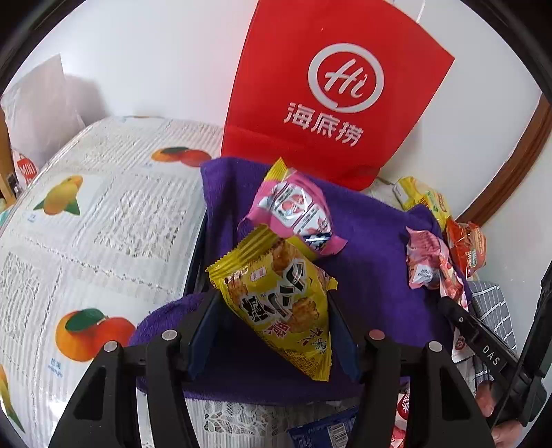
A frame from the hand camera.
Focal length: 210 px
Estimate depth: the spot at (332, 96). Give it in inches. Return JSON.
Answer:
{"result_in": 7.2}
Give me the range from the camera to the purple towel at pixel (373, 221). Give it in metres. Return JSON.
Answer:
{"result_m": 0.255}
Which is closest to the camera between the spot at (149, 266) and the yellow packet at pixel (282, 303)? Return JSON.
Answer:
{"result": "yellow packet at pixel (282, 303)"}
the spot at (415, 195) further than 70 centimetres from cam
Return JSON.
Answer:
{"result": false}
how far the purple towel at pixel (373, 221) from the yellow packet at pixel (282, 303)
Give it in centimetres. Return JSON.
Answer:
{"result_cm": 20.9}
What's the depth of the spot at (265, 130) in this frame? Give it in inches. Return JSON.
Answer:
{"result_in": 9.0}
